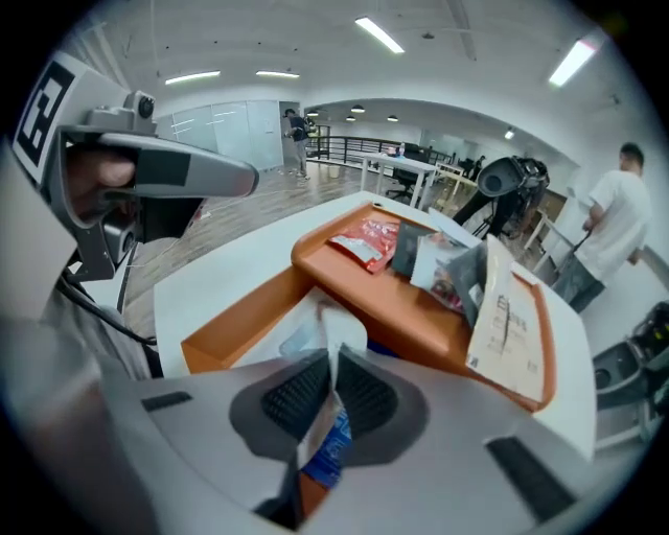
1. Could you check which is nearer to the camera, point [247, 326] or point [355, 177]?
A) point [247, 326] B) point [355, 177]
A
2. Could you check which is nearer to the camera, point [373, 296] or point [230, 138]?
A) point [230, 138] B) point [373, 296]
B
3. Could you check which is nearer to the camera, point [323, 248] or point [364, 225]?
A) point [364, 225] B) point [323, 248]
B
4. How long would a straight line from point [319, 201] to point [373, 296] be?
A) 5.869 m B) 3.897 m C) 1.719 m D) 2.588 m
D
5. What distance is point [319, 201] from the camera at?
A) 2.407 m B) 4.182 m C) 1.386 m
A
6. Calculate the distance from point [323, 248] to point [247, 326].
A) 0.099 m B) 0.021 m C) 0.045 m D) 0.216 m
A
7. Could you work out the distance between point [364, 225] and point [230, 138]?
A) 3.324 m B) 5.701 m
B
